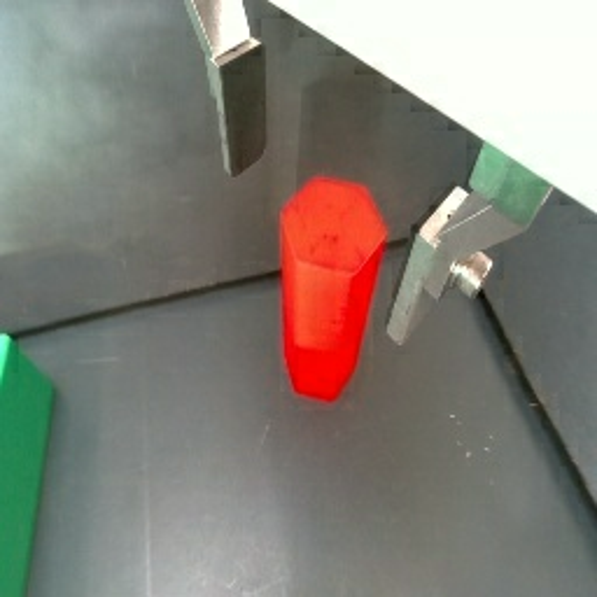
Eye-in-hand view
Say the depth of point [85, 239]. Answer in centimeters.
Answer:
Around 25.3 cm.
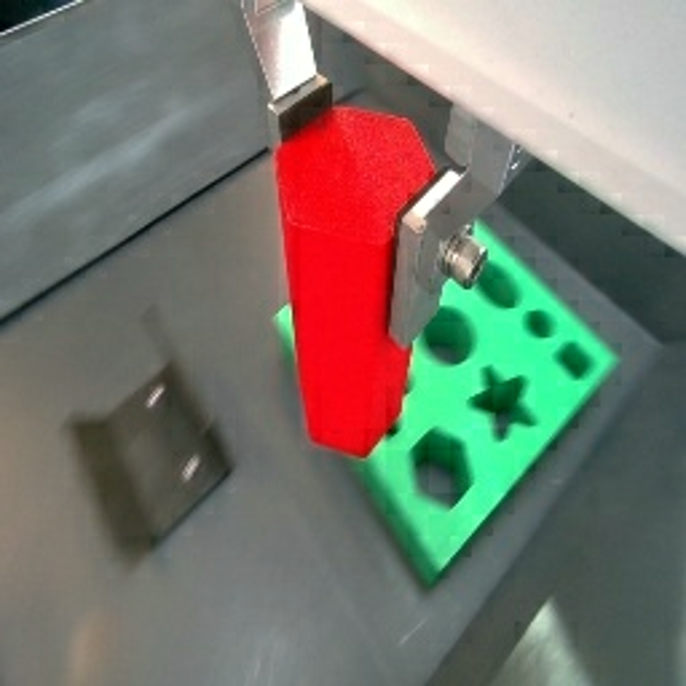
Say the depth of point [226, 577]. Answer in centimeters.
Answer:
Around 35.8 cm.
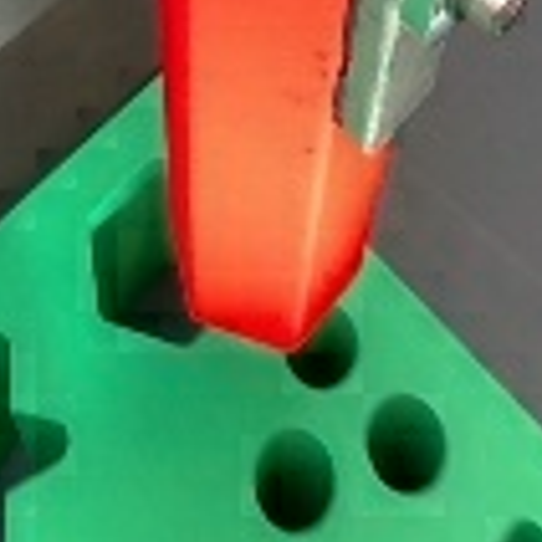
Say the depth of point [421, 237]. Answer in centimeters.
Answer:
Around 31.3 cm.
